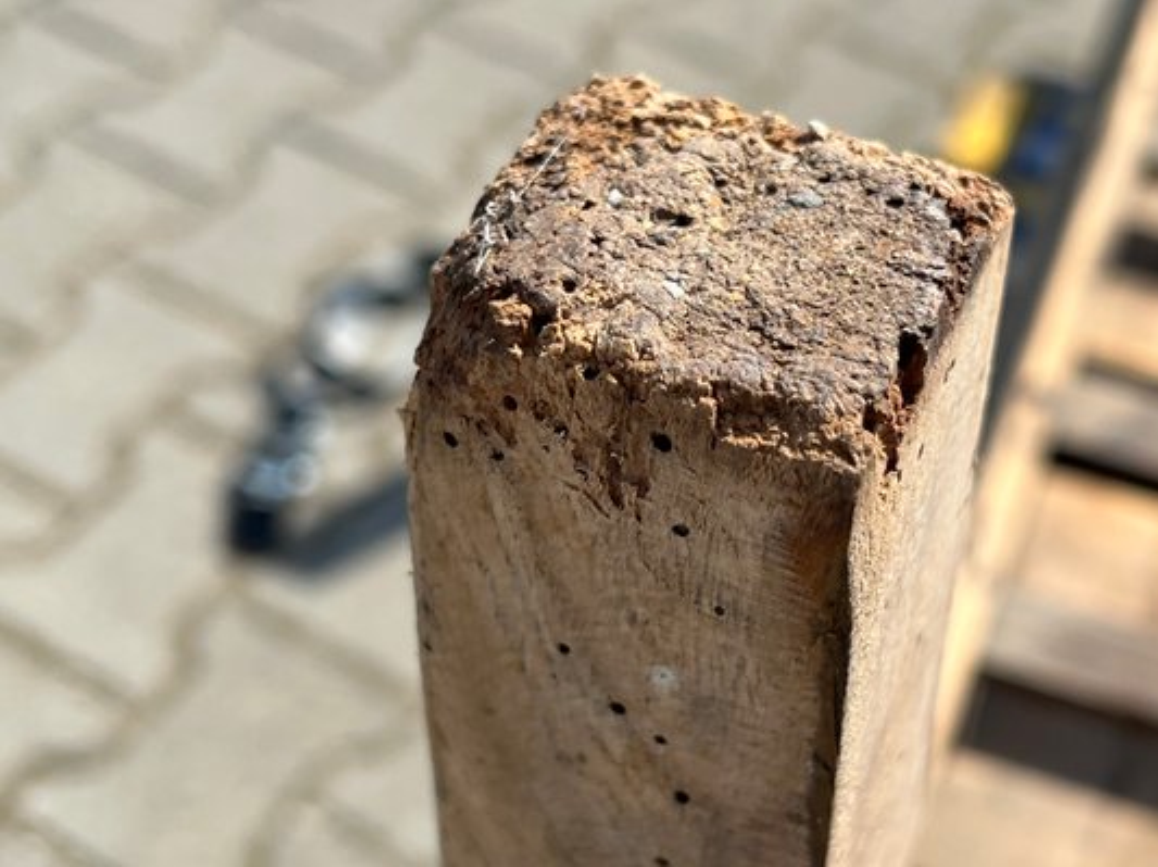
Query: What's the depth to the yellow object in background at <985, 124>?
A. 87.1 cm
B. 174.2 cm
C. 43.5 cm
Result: B.
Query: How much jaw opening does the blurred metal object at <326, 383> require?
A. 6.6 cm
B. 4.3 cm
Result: A.
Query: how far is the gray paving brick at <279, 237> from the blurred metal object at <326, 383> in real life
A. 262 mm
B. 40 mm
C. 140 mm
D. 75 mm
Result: C.
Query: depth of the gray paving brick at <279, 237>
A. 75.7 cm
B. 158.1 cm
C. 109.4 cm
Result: B.
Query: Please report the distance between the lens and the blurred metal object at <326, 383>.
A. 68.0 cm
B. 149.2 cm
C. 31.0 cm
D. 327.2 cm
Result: B.
